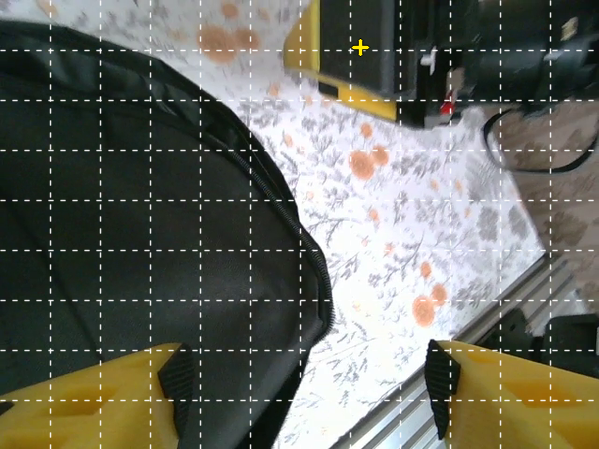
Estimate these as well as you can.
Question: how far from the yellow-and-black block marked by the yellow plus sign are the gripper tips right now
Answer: The distance separating the yellow-and-black block marked by the yellow plus sign from the fingertips is 139 mm.

